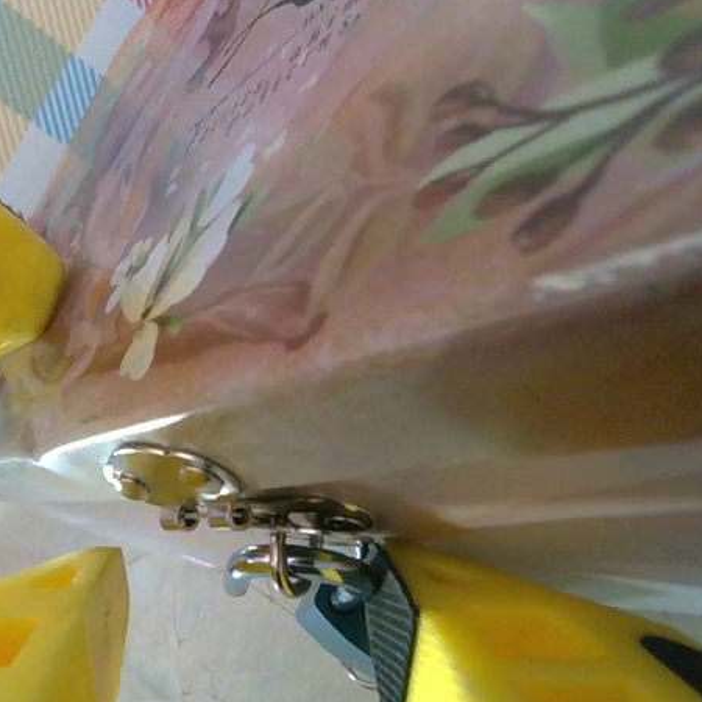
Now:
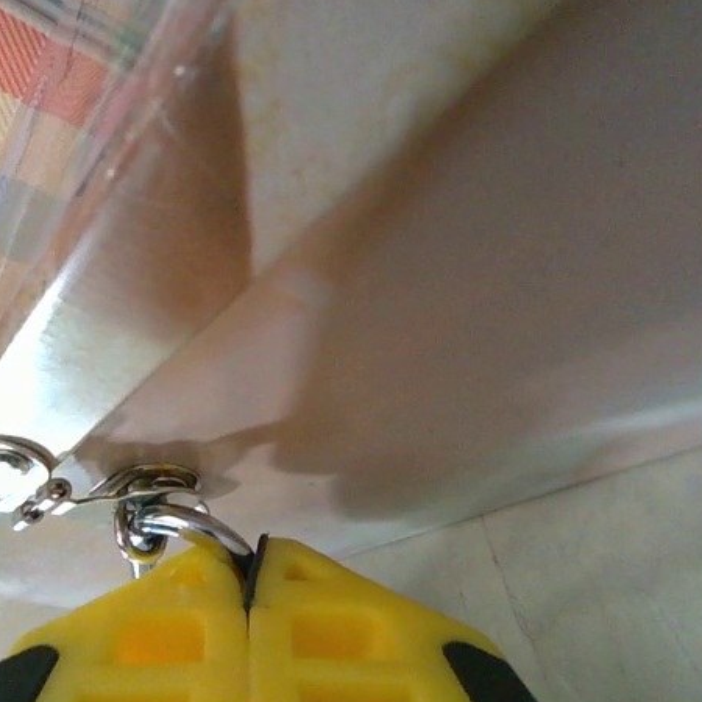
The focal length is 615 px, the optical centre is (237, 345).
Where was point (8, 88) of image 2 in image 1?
out of view
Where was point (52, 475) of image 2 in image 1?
moved
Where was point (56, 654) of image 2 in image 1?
on the gripper
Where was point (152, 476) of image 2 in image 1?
moved
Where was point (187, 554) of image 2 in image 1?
moved
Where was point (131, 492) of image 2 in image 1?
moved
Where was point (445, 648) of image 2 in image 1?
on the gripper
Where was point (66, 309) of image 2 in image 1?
moved
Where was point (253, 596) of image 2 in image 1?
on the gripper
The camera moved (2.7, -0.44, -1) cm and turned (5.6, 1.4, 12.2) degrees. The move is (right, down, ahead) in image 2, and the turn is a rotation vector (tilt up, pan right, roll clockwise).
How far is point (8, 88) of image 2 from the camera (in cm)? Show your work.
Same point in image 1: out of view, so can't triangulate
Depth ≈ 69.5 cm
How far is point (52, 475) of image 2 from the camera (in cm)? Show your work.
Same point in image 1: it moved, so can't triangulate
Depth ≈ 8.8 cm
